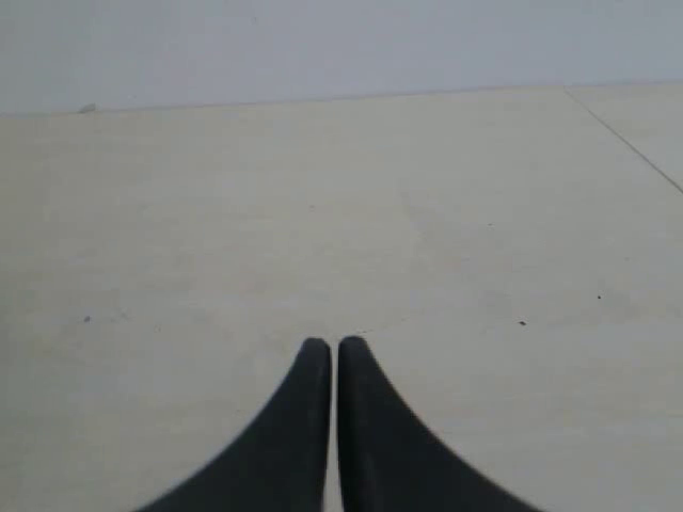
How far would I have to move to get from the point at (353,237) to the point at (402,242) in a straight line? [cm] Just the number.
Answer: 4.0
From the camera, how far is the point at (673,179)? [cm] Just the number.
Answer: 49.4
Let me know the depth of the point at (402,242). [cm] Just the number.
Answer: 42.0
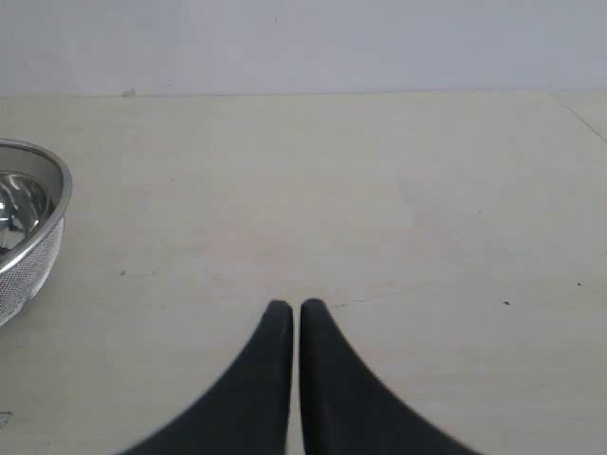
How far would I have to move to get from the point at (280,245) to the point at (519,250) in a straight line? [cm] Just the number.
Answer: 19.7
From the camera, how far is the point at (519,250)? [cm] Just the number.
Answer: 38.6
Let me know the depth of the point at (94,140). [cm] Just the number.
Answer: 54.5
